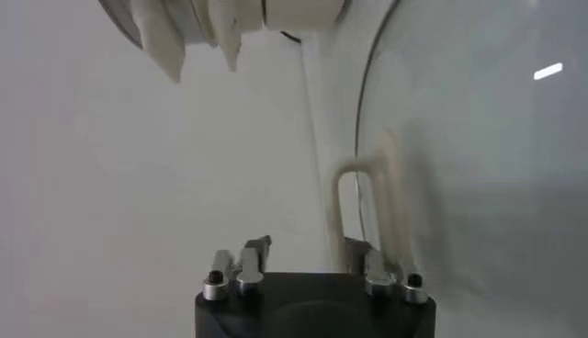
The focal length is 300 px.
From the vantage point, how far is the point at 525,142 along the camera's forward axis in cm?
12.7

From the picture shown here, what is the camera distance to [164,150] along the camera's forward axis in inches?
22.74

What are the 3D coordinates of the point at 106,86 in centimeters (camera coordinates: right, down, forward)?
(-36.6, -16.1, 57.9)

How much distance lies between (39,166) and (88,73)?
19.7cm

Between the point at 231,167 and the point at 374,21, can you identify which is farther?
the point at 231,167

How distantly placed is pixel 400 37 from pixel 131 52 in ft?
1.834

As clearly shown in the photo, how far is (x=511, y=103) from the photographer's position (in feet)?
0.432

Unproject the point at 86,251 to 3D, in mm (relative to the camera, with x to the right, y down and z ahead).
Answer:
(-386, 150, 554)

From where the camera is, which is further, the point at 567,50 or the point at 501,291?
the point at 501,291

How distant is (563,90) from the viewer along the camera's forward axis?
109 mm

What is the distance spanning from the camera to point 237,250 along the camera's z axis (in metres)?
0.569

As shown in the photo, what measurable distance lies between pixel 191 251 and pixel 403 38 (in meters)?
0.508

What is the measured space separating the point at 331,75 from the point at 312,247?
0.323 metres

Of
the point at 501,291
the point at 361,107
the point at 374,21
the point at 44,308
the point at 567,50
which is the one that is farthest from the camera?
the point at 44,308

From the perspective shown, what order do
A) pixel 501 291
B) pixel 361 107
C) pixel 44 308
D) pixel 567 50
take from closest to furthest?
pixel 567 50 < pixel 501 291 < pixel 361 107 < pixel 44 308

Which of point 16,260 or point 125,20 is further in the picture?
point 16,260

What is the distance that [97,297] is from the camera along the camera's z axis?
1.800 feet

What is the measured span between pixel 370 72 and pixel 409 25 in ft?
0.239

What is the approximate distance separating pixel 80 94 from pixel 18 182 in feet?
0.648

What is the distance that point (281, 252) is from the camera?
1.884 ft

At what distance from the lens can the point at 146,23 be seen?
24.6 cm

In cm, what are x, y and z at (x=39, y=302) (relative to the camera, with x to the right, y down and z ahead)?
(-46.4, 23.9, 54.2)

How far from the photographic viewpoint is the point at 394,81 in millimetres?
233
